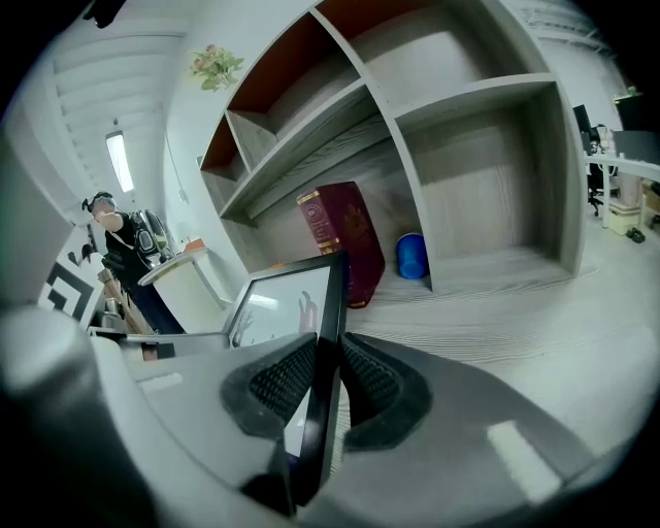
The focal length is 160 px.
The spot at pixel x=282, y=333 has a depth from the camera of 13 cm.
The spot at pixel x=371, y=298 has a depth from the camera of 29 cm.
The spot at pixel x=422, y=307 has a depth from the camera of 22 cm.
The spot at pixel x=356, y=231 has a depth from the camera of 29 cm.
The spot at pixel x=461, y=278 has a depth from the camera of 23 cm.
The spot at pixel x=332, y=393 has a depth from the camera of 9 cm.
